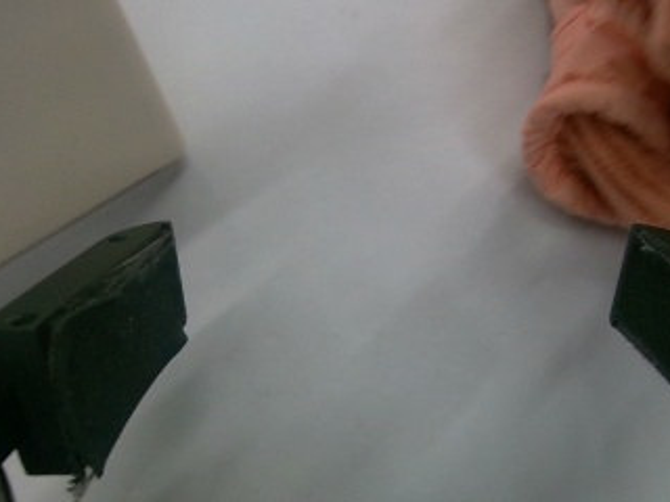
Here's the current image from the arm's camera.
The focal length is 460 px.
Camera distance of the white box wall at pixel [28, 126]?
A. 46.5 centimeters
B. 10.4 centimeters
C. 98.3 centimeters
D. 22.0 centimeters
B
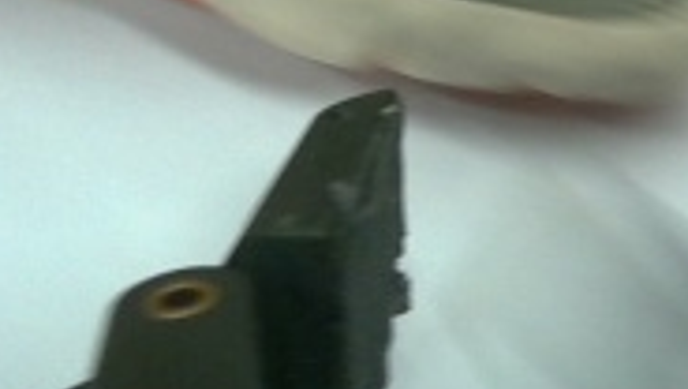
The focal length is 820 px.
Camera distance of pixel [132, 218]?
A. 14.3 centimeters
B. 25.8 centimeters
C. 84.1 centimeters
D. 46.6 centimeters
A
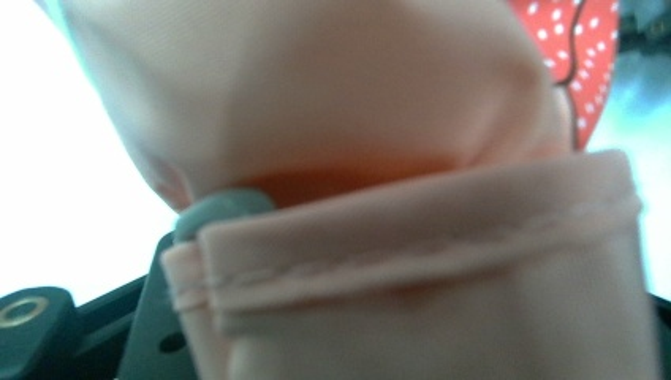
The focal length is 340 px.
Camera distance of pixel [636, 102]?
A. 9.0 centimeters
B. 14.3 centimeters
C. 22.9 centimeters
C
